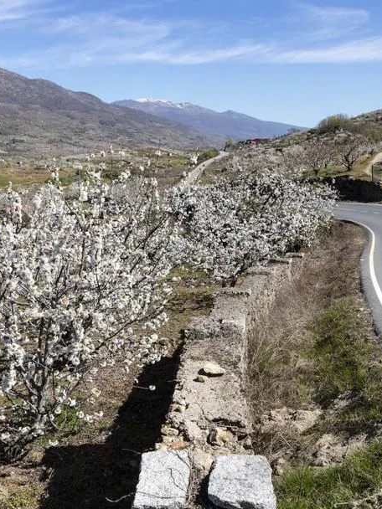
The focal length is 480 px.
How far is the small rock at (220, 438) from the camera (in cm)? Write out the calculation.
Edges: (207, 437), (233, 437)
Real span ≈ 28.7 cm
Span in pixels = 233 - 207 = 26 px
Depth = focal length * real span / span in pixels = 480 * 28.7 / 26 = 529.8 cm
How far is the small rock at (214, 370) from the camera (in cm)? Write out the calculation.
Edges: (200, 368), (226, 371)
Real span ≈ 35.2 cm
Span in pixels = sqrt((226 - 200)^2 + (371 - 368)^2) = 26 px
Depth = focal length * real span / span in pixels = 480 * 35.2 / 26 = 649.8 cm
